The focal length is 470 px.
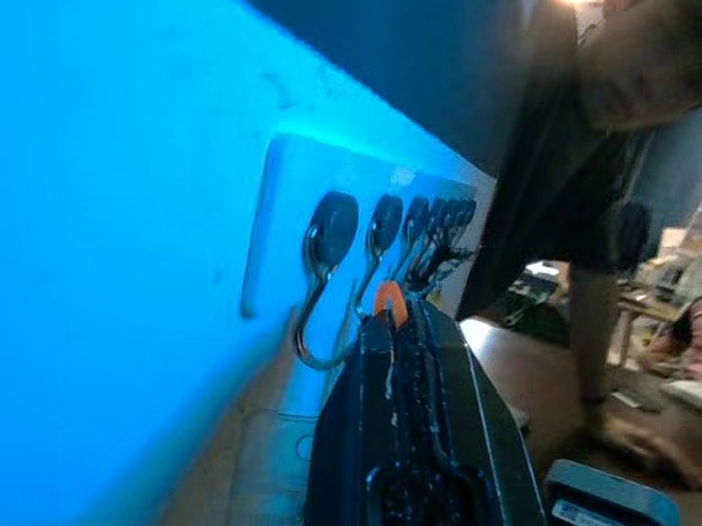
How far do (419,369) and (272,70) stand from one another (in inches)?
2.26

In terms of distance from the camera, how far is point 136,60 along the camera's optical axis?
2.36 inches

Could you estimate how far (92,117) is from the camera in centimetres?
5.8

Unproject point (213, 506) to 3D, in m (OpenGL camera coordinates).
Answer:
(-0.032, -0.056, -0.106)

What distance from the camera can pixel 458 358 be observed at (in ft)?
0.268

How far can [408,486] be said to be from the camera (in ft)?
0.203

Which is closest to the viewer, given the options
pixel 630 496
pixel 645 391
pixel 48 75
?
pixel 48 75

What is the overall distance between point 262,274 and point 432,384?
0.131ft

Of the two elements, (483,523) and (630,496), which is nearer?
(483,523)

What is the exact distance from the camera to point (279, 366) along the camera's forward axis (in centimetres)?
11.6

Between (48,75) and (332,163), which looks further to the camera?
(332,163)

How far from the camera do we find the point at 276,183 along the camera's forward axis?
0.289ft

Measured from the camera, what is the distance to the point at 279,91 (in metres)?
0.084

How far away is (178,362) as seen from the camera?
0.264ft

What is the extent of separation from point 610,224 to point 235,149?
87.3cm

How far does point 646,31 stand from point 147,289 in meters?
0.606

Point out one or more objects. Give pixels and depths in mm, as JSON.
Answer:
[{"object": "curved hook", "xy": [317, 292], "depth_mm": 114}]

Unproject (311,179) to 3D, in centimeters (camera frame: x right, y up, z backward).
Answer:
(-0.8, 1.8, -9.8)
